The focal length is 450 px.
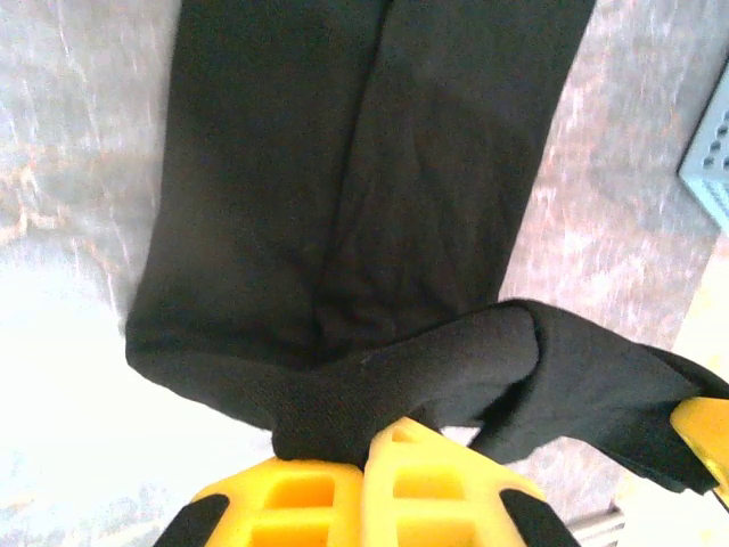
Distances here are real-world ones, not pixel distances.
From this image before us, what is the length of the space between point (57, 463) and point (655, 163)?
1.628 feet

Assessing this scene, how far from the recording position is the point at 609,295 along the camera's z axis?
431 mm

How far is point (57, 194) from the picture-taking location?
0.573 feet

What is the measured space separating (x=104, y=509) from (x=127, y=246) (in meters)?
0.135

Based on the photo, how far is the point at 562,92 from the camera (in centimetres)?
31.3

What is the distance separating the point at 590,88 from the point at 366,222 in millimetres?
215

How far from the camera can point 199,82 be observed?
188 millimetres

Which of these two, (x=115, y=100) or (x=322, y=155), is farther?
(x=322, y=155)

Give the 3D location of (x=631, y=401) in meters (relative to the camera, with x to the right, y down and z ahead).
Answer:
(0.110, 0.051, 0.179)

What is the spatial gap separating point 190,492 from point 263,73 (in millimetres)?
221

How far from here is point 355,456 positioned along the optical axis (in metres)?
0.074

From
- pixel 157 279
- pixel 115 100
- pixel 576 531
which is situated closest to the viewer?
pixel 115 100

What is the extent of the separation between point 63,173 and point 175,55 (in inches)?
2.56

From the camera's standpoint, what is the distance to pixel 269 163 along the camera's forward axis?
21.3 cm

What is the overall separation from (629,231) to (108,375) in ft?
1.426

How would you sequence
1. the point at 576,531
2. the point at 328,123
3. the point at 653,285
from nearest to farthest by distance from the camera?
the point at 328,123
the point at 653,285
the point at 576,531

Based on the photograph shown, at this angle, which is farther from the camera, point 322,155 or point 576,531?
point 576,531

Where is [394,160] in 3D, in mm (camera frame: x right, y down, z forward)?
(20, -64, 250)

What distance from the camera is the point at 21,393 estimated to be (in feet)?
0.613

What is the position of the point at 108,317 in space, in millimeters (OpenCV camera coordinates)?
(-111, 19, 197)

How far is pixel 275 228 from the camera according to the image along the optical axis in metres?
0.223

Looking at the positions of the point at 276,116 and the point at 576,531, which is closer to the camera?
the point at 276,116

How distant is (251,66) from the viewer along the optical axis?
0.196 metres
